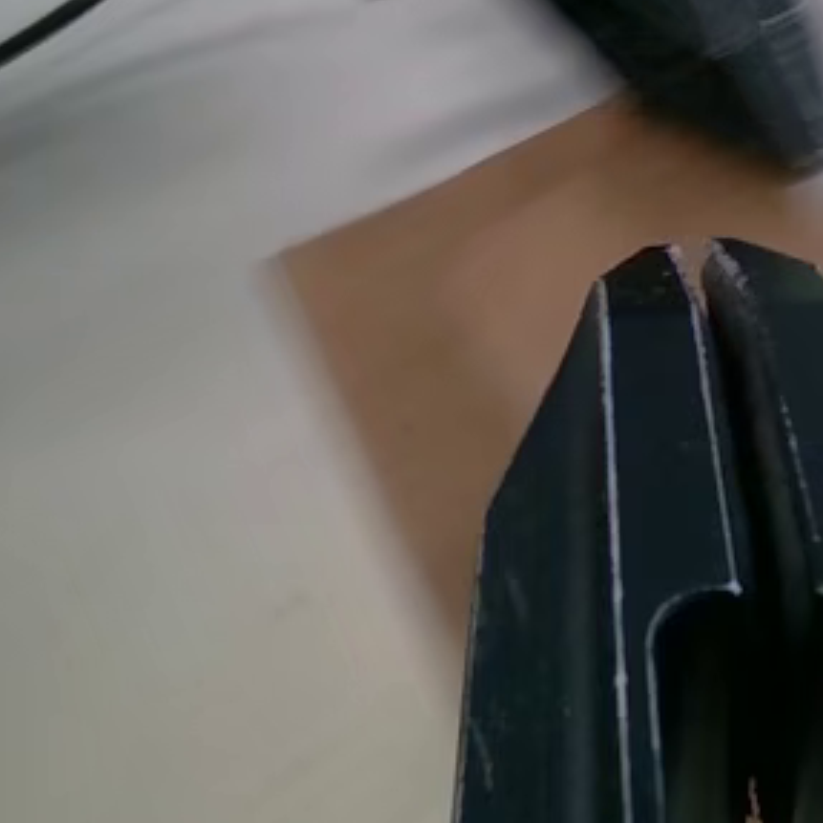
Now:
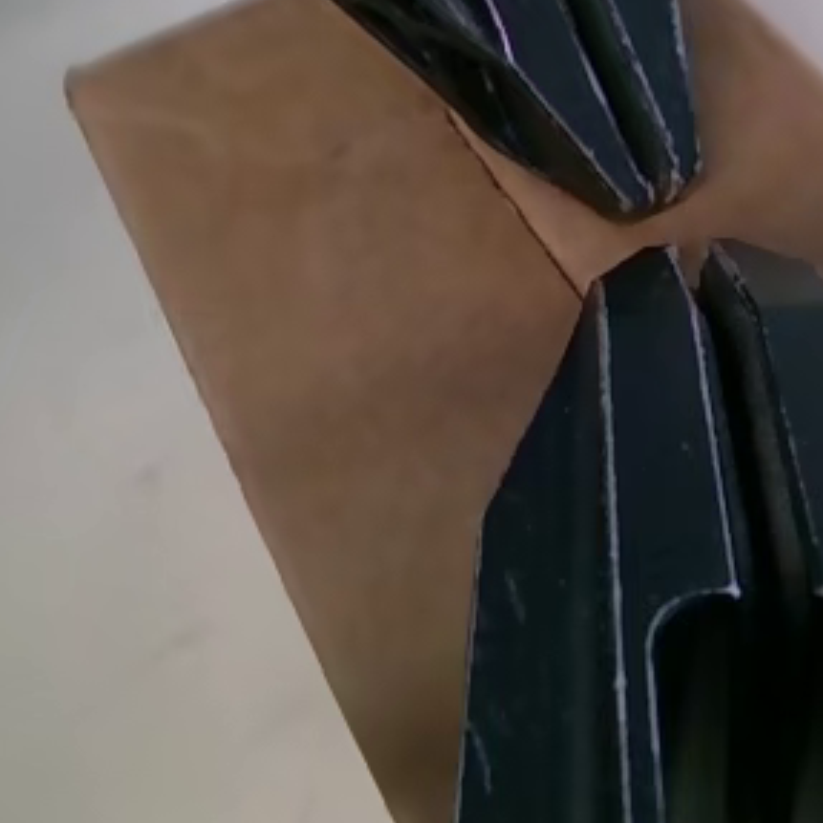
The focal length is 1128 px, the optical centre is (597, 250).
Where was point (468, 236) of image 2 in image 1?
hidden
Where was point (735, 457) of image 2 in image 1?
on the gripper
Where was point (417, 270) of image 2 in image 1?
hidden
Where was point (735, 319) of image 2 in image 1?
on the gripper
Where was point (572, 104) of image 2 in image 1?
moved
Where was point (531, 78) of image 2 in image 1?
moved
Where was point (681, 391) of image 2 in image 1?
on the gripper
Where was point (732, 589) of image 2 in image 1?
on the gripper
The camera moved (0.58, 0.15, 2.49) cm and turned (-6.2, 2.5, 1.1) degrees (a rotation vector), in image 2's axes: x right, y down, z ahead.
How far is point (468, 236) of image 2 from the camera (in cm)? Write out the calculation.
In image 1: hidden, so can't triangulate
Estimated depth ≈ 11.1 cm
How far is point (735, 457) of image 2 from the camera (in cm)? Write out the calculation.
In image 1: it moves with the camera, so can't triangulate
Estimated depth ≈ 7.1 cm
